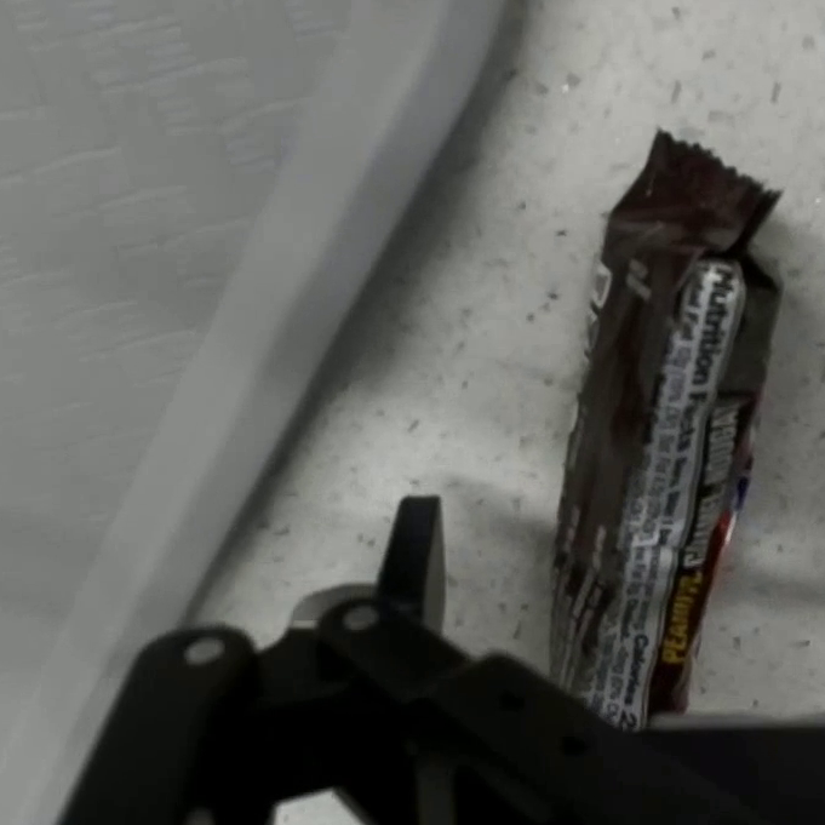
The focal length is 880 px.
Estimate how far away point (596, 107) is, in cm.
14.8
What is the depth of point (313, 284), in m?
0.14
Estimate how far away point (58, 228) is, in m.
0.15
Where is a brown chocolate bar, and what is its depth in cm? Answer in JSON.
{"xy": [686, 298], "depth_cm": 13.5}
